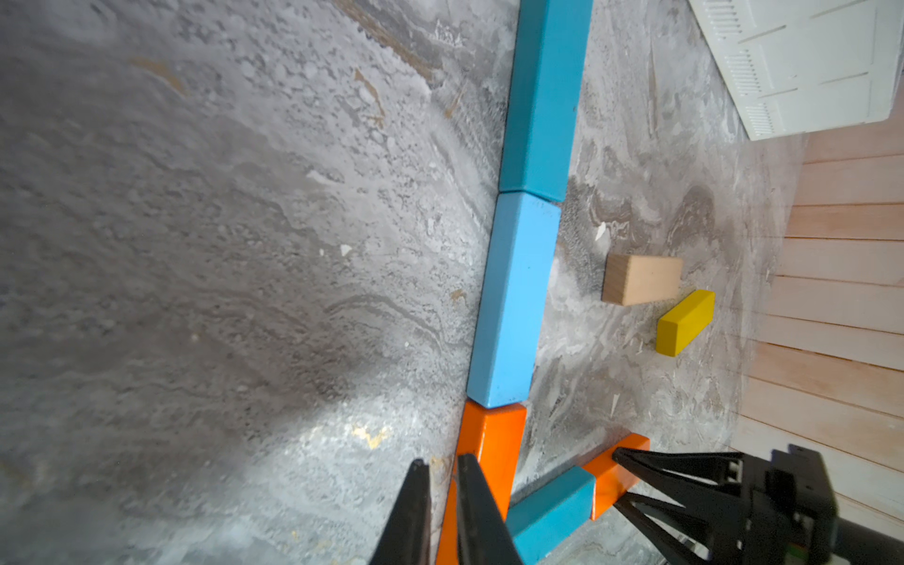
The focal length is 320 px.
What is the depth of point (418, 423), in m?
0.132
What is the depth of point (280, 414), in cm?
9.9
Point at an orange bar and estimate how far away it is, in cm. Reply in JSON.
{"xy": [613, 479], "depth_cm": 23.3}
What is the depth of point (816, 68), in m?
0.238
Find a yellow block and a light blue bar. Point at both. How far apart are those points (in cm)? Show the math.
Yellow block: pixel (685, 320), depth ~ 26.8 cm
Light blue bar: pixel (525, 222), depth ~ 13.0 cm
Difference in the image plane ~ 17.9 cm
Depth difference = 26.8 - 13.0 = 13.8 cm
Straight-line distance = sqrt(difference in the image plane**2 + depth difference**2) = sqrt(17.9**2 + 13.8**2) = 22.6 cm
